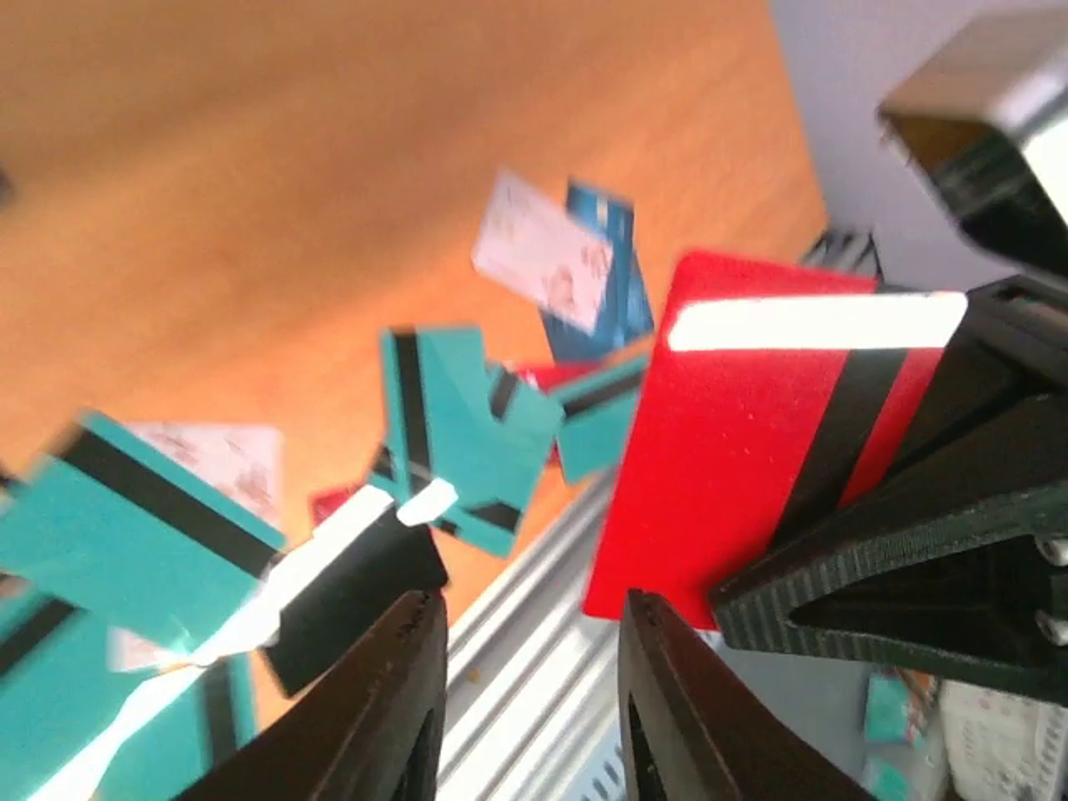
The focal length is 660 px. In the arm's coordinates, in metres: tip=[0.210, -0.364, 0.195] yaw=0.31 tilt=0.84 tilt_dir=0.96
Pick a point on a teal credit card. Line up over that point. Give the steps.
Teal credit card: pixel (112, 529)
Going straight down, the gripper lands at: (195, 489)
Gap right in the image ~ -0.026 m
Gap up in the image ~ -0.012 m
Image right, in the arm's axes = (cos(yaw), sin(yaw)) = (cos(0.31), sin(0.31)) = (0.952, 0.305)
Image up, in the arm's axes = (-sin(yaw), cos(yaw)) = (-0.305, 0.952)
Move = gap right * image right + gap up * image up = -0.026 * (0.952, 0.305) + (-0.012) * (-0.305, 0.952) = (-0.021, -0.019) m
Target = tip + move = (0.210, -0.364) + (-0.021, -0.019) = (0.189, -0.383) m
Length of the move = sqrt((-0.021)**2 + (-0.019)**2) = 0.028 m
Lined up already (within 0.02 m)? 0.028 >= 0.02, so no
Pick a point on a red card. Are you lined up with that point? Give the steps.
Red card: pixel (751, 441)
Going straight down, the gripper lands at: (195, 489)
Gap right in the image ~ 0.053 m
Gap up in the image ~ 0.026 m
Image right, in the arm's axes = (cos(yaw), sin(yaw)) = (cos(0.31), sin(0.31)) = (0.952, 0.305)
Image up, in the arm's axes = (-sin(yaw), cos(yaw)) = (-0.305, 0.952)
Move = gap right * image right + gap up * image up = 0.053 * (0.952, 0.305) + 0.026 * (-0.305, 0.952) = (0.043, 0.041) m
Target = tip + move = (0.210, -0.364) + (0.043, 0.041) = (0.253, -0.323) m
Length of the move = sqrt(0.043**2 + 0.041**2) = 0.059 m
Lined up (within 0.02 m)? 0.059 >= 0.02, so no
